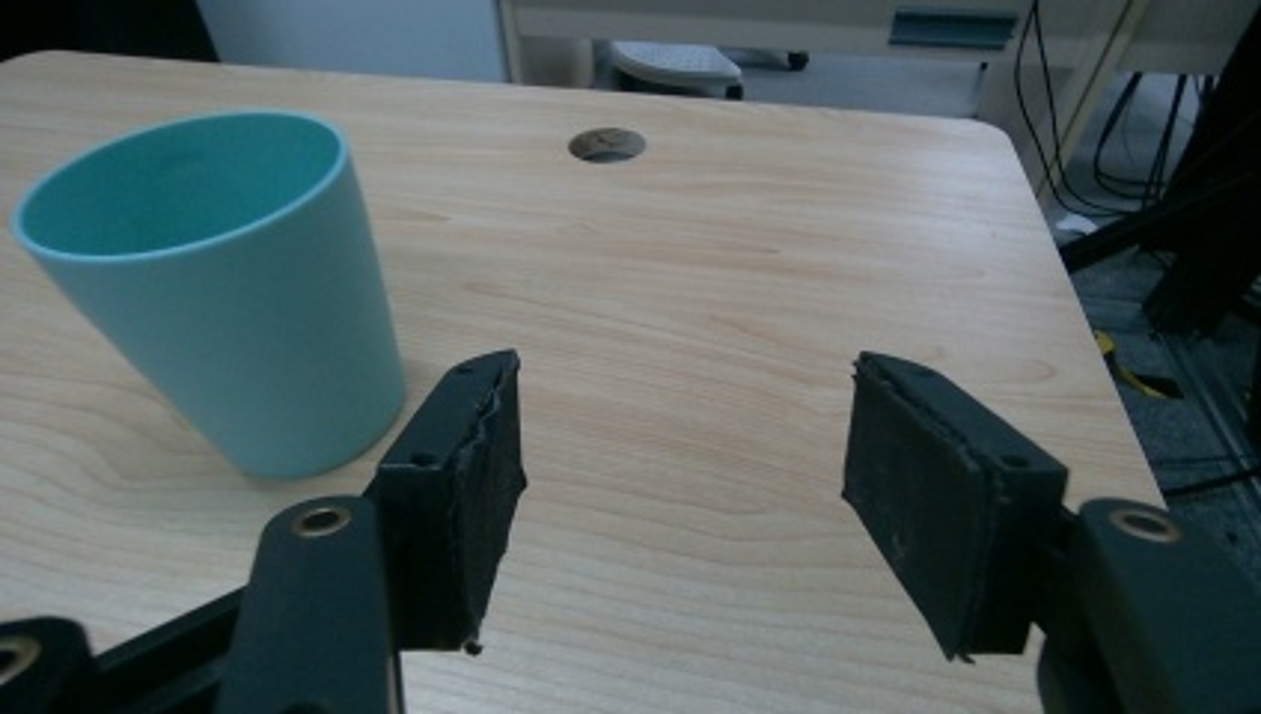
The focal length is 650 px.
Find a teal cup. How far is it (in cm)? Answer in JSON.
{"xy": [269, 278], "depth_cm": 17.2}
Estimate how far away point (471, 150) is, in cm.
41.2
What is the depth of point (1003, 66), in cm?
125.8
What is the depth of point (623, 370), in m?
0.265
